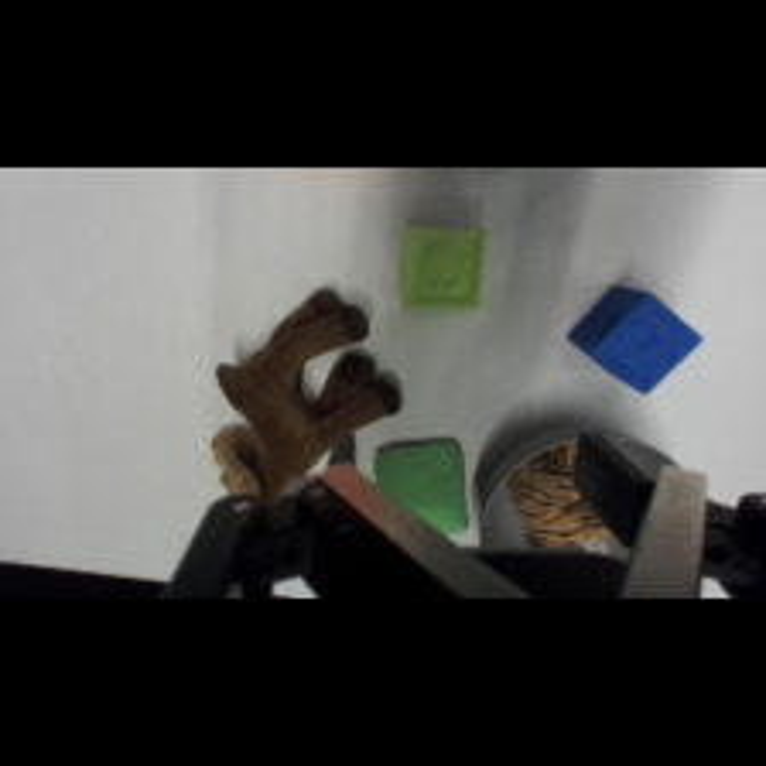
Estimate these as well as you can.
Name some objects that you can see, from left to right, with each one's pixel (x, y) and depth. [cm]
1. brown plush horse: [285, 436], 33.6 cm
2. lime green block: [425, 480], 37.9 cm
3. lime green block: [442, 268], 29.3 cm
4. gray bowl: [500, 524], 38.5 cm
5. tiger striped plush toy: [545, 494], 35.8 cm
6. blue block: [634, 336], 29.8 cm

